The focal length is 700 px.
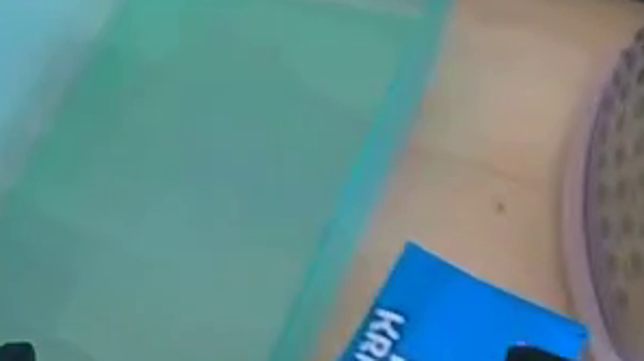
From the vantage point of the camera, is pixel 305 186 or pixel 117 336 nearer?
pixel 117 336

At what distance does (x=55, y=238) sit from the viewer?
12.09 inches

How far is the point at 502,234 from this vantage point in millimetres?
287

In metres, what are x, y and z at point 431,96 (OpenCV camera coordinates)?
(0.045, -0.035, 0.320)

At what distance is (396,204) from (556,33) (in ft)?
0.341

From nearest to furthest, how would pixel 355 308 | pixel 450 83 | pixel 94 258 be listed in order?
pixel 355 308 < pixel 94 258 < pixel 450 83

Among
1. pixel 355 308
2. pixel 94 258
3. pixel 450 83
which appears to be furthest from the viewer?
pixel 450 83

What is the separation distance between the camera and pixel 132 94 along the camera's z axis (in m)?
0.341

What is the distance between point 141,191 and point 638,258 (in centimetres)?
19.8

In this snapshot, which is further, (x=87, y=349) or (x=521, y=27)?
(x=521, y=27)

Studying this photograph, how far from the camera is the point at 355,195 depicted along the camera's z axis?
0.300m

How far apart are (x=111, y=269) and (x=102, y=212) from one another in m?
0.029

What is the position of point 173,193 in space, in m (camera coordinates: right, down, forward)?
(-0.067, 0.006, 0.311)

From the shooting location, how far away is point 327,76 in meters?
0.331

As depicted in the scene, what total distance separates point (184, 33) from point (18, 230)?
12.7cm

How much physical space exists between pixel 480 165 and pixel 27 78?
216 millimetres

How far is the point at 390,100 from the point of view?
320 mm

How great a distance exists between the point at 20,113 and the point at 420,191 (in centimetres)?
19.6

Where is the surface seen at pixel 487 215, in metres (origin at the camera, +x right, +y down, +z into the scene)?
(0.064, 0.014, 0.291)

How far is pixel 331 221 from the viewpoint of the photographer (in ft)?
0.970

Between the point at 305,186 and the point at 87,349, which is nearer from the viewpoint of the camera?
the point at 87,349

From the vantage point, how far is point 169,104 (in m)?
0.335

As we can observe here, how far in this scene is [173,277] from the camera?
0.291m
